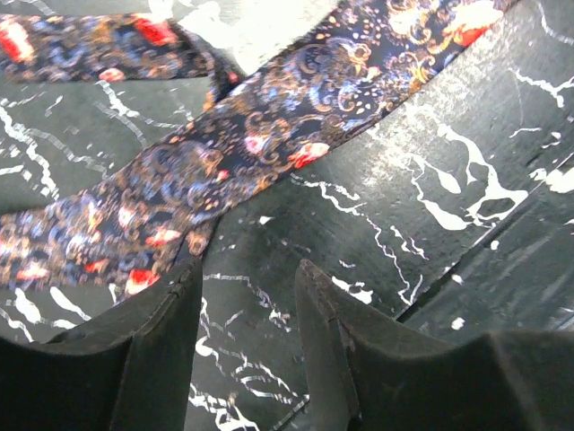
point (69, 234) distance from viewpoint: 219 mm.
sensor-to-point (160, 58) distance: 199 mm.
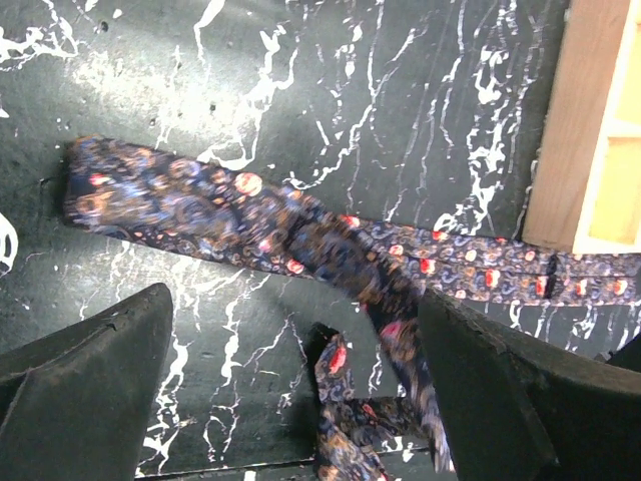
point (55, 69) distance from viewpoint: 194 mm.
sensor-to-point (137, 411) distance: 116 mm.
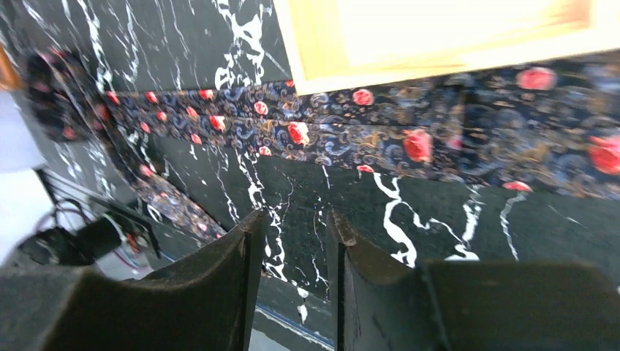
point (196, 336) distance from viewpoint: 62 mm.
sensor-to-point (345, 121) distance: 208 mm.
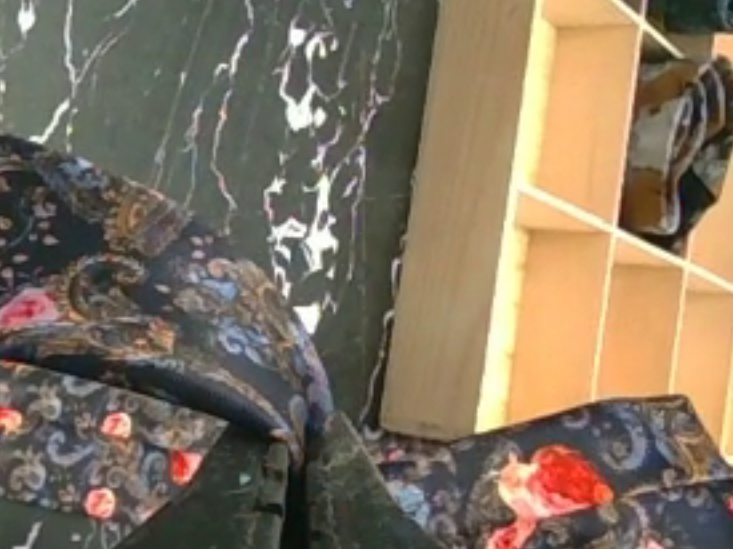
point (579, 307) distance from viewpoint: 588 mm.
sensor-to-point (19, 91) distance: 343 mm.
